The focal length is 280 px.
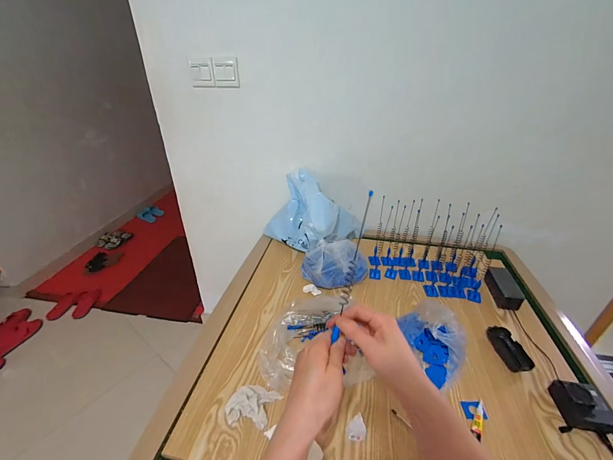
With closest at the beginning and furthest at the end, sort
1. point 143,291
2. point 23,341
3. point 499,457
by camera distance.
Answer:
point 499,457 < point 23,341 < point 143,291

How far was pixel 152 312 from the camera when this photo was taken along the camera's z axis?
2.05 m

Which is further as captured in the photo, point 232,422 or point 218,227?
point 218,227

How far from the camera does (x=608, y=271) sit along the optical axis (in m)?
1.21

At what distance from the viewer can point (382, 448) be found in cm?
50.8

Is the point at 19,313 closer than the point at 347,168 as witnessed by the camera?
No

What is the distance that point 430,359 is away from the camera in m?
0.65

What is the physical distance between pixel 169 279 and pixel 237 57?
5.584 feet

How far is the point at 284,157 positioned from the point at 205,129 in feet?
1.08

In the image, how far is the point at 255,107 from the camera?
1.06 metres

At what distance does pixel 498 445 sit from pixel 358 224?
0.71 metres

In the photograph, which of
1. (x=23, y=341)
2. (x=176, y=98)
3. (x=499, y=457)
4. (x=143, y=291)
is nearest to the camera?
(x=499, y=457)

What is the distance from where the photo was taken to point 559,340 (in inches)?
27.78

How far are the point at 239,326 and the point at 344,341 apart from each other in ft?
1.43

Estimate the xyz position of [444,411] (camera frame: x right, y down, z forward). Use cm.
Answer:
(14.8, 19.5, 30.6)

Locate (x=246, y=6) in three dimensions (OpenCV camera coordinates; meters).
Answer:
(-0.184, -0.685, 0.869)

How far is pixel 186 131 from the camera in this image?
1.15 meters

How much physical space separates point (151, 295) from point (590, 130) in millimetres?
2625

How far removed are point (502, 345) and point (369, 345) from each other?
21.83 inches

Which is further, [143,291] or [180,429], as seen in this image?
[143,291]

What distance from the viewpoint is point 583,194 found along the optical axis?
4.039 ft

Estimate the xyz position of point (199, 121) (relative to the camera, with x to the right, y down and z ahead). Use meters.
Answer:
(-0.423, -0.430, 1.122)

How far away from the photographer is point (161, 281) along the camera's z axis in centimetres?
211.6
